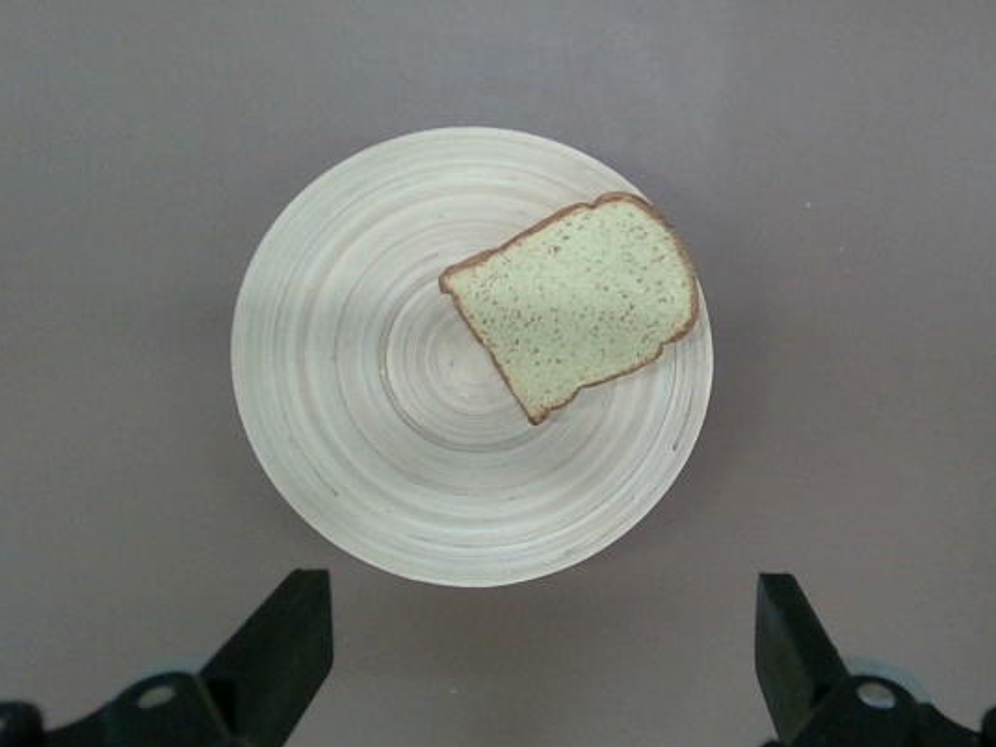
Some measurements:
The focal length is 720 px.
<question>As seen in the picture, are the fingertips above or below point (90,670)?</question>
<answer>above</answer>
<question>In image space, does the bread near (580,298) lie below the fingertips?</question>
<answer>no</answer>
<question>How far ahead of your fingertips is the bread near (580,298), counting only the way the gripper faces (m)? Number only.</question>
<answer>0.289</answer>
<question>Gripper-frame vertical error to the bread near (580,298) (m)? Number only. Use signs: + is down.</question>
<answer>-0.047</answer>
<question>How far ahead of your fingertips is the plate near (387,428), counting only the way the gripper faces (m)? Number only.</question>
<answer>0.318</answer>
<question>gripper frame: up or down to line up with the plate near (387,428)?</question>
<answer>down</answer>
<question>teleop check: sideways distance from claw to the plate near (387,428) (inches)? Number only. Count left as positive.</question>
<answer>5.1</answer>
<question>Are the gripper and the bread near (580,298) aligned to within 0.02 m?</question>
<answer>no</answer>
